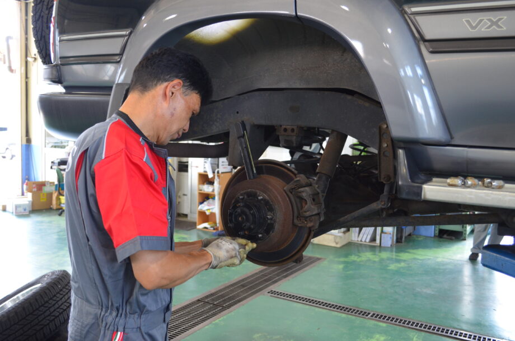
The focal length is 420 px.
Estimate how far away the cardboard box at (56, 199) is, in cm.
762.5
